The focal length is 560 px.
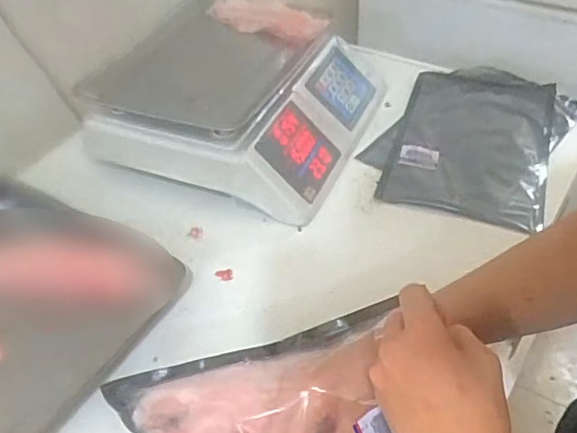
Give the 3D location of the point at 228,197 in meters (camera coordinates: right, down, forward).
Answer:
(-0.074, -0.023, 0.707)

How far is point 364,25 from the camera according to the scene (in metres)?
1.285

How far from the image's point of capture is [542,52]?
115.8 cm

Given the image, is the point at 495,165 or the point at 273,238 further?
the point at 495,165

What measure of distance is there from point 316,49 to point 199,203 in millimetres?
273

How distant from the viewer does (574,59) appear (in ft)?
3.736

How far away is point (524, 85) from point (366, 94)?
241 mm

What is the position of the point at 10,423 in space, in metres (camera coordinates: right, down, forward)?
(-0.257, 0.191, 0.509)

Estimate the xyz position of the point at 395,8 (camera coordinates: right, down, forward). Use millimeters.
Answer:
(232, -448, 1263)

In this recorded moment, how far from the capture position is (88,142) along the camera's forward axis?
724 millimetres

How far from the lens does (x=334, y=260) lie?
2.120 feet

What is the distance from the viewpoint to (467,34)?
48.07 inches

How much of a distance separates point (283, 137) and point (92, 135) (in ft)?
0.783

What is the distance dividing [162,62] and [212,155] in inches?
6.89

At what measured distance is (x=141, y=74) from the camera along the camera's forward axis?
0.739m

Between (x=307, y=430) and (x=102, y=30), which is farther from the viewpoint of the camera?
(x=102, y=30)

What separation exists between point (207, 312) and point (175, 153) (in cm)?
20.7

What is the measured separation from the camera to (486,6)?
1199mm

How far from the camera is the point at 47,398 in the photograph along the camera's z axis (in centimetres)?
52.4

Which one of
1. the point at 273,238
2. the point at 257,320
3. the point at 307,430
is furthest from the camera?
the point at 273,238

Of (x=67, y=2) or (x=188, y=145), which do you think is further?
(x=67, y=2)

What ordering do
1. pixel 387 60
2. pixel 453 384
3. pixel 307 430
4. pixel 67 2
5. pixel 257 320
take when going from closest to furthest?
pixel 453 384 → pixel 307 430 → pixel 257 320 → pixel 387 60 → pixel 67 2

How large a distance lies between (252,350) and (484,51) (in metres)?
0.962
